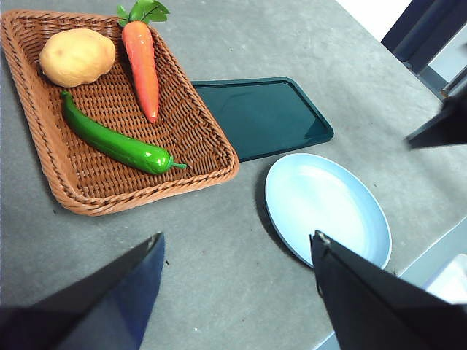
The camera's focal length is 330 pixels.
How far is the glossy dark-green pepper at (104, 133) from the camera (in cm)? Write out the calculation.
Real size ≈ 13.3 cm
Edges: (64, 109), (166, 170)
Size in the image = √((166 - 64)² + (170 - 109)²) = 119 px
Depth = focal length · real size / size in the image = 330 · 13.3 / 119 = 36.9 cm
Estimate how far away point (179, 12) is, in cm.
65.8
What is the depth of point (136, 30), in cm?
43.6
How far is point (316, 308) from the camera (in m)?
0.385
